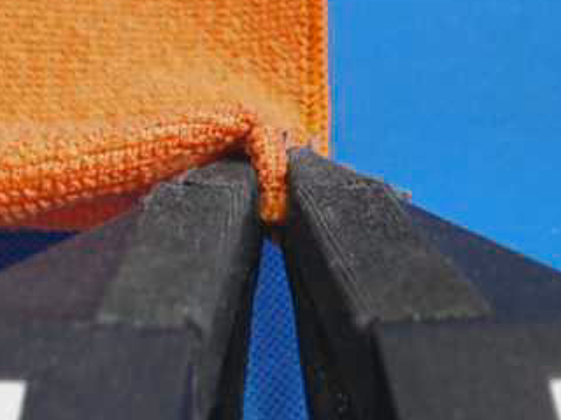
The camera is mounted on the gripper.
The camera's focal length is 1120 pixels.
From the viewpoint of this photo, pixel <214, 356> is 102 millimetres away.
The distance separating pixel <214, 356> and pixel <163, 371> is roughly 13 millimetres.
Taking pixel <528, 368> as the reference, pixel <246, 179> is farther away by 52 millimetres.
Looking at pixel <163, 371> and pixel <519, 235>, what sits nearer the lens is pixel <163, 371>.
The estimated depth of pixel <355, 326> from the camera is 99 millimetres.
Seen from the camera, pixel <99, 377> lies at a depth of 89 millimetres.
